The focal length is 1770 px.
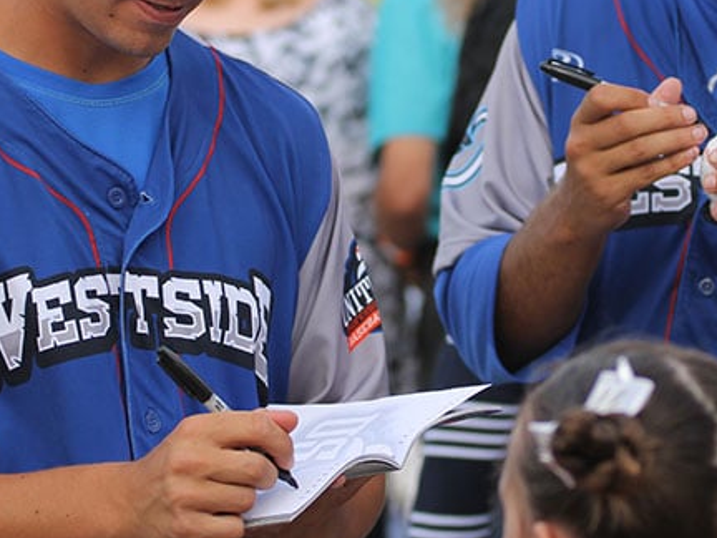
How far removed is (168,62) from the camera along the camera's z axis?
8.82 ft

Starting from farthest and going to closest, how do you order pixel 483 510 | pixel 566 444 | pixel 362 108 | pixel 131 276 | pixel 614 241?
pixel 362 108 > pixel 483 510 > pixel 614 241 > pixel 131 276 > pixel 566 444

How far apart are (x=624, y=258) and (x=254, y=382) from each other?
735 millimetres

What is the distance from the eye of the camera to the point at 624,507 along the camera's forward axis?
207cm

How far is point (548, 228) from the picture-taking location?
2.83 meters

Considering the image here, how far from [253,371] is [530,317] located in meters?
0.58

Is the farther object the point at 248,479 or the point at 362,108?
the point at 362,108

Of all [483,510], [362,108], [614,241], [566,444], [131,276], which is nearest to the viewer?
[566,444]

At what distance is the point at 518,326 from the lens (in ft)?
9.83

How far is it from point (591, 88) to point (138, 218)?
74 centimetres

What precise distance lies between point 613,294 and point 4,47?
1.10 m

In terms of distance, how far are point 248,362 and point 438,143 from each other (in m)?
2.55

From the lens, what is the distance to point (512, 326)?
9.88ft

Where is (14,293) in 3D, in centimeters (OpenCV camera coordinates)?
(-46, 3, 239)

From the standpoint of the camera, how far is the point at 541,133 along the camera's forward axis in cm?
308

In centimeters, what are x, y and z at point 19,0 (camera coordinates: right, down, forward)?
(-48, -38, 252)

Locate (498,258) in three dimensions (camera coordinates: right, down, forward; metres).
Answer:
(0.24, -0.02, 3.01)

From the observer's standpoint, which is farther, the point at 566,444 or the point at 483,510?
the point at 483,510

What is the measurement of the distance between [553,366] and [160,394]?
0.55m

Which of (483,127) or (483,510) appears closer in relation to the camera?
(483,127)

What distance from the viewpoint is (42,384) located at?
240 centimetres

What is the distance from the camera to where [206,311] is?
2.51 metres

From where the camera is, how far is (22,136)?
2.44 m
